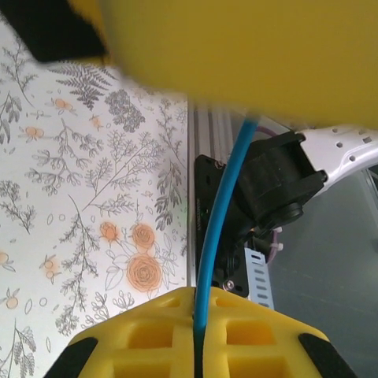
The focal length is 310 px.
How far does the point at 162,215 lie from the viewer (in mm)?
366

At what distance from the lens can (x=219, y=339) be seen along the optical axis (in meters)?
0.064

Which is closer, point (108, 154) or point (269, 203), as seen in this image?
point (269, 203)

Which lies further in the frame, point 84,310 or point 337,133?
point 337,133

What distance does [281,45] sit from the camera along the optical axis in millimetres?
27

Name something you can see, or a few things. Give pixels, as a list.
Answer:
- blue cable (212, 228)

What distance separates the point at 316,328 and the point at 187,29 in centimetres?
47.8

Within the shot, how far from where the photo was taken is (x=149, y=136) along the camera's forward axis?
42.0 centimetres

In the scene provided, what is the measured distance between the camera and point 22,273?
0.255 m

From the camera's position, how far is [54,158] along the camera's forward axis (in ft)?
1.061

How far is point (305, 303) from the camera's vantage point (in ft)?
1.414

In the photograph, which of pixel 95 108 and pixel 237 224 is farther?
pixel 95 108

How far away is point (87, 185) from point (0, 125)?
10.4 centimetres

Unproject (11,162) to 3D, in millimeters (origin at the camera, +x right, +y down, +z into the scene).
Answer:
(-172, -26, 296)

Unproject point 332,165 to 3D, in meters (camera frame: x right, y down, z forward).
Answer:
(0.143, -0.023, 0.305)

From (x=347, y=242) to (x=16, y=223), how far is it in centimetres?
55.9

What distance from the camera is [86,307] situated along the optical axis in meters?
0.269

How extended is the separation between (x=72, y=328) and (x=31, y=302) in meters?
0.039
